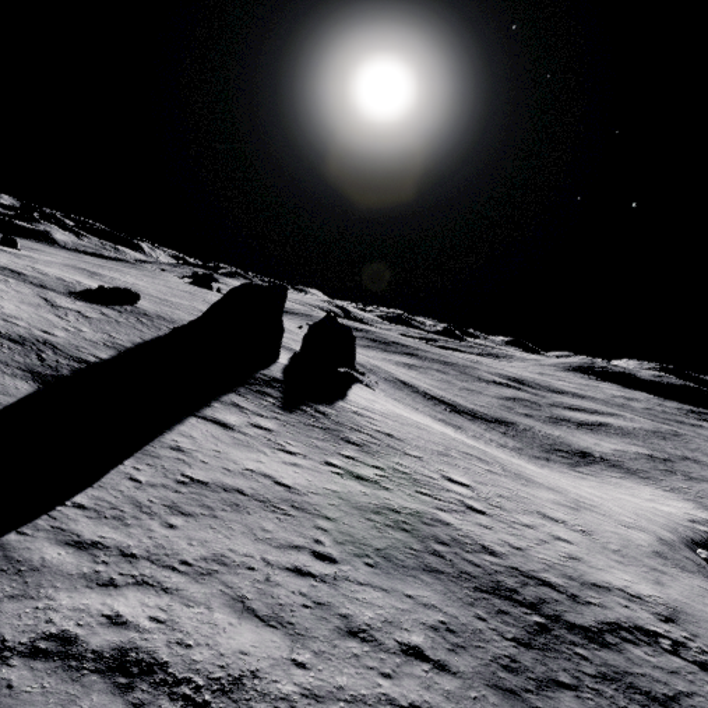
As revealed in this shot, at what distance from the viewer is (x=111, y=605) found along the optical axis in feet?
30.0

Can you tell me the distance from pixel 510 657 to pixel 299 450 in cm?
1120

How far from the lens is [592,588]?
49.9 ft

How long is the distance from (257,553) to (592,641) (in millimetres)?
9348

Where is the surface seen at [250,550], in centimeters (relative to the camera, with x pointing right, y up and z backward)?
(-260, -503, -1193)

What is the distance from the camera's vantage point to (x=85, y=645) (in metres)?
8.15

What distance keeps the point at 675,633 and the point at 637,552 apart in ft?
23.9

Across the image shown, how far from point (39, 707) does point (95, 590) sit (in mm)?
2538

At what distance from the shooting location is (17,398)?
53.4 feet

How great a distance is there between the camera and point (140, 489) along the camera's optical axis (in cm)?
1331

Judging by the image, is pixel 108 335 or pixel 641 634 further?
pixel 108 335

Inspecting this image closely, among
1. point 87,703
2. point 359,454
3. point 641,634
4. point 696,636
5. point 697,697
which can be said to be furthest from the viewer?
point 359,454

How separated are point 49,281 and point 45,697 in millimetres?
37582

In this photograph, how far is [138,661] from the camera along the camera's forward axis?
26.6 feet

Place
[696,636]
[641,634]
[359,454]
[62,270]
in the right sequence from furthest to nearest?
1. [62,270]
2. [359,454]
3. [696,636]
4. [641,634]

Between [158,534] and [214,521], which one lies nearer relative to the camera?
[158,534]

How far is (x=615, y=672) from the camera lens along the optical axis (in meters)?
11.3

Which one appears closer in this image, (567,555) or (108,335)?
(567,555)

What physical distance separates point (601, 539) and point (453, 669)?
14.1 meters

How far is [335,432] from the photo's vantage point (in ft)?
78.6

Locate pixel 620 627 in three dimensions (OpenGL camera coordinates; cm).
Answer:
(794, -809, -1337)

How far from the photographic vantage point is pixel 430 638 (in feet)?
34.8

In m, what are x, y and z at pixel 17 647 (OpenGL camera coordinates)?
(-5.41, -4.72, -7.82)
